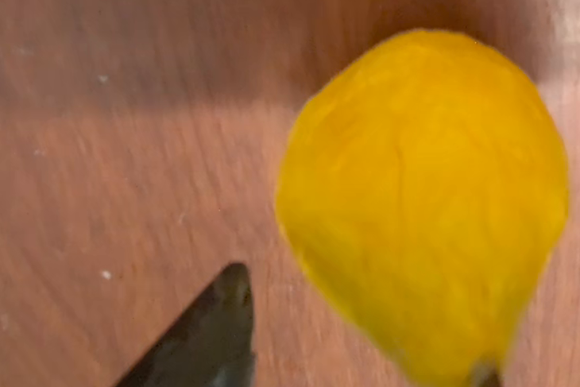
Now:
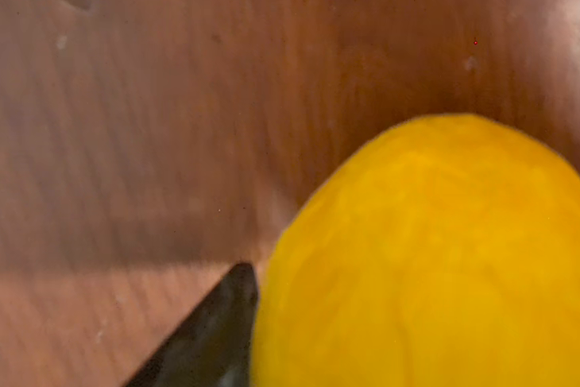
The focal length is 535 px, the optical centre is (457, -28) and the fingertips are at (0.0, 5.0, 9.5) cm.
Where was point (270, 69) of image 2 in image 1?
out of view
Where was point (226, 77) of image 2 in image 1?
[284, 0]
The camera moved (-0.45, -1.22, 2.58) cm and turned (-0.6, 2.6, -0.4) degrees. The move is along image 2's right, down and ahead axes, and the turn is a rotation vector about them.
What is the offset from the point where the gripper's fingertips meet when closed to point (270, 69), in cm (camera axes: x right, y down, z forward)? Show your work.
Match in image 1: out of view, so can't triangulate
Depth by eye ≈ 8.9 cm
Right of the camera = (x − centre x) × depth ÷ focal length = (270 − 457) × 8.9 ÷ 535 = -3.1 cm
Down from the camera = (y − centre y) × depth ÷ focal length = (69 − (-28)) × 8.9 ÷ 535 = 1.6 cm
Offset = (right, down, depth) − fingertips = (-3.1, 1.6, 8.9) − (0.0, 5.0, 9.5) = (-3.1, -3.4, -0.6) cm
Would the fingertips close on that exact spot? no
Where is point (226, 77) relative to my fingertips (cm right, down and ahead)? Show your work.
Match in image 1: (284, 0)
Lens distortion: small
With the camera's turn undone = (284, 0) rotated by (0.6, -2.6, 0.4) degrees = (257, -7)
Shift in y = -7 − 77 = -84 px
Pixels from centre = -7 − (-28) = 21 px
Depth = (focal length × move down − pixels from centre × move ahead) ÷ shift = (535 × (-1.22) − 21 × 2.58) ÷ (-84) = (-652.7 − 54.18) ÷ (-84) = -706.88 ÷ (-84) = 8.4 cm
Right of the camera ≈ -3.6 cm
Down from the camera ≈ 1.5 cm
Offset = (right, down, depth) − fingertips = (-3.6, 1.5, 8.4) − (0.0, 5.0, 9.5) = (-3.6, -3.5, -1.1) cm
Would the fingertips close on that exact spot? no
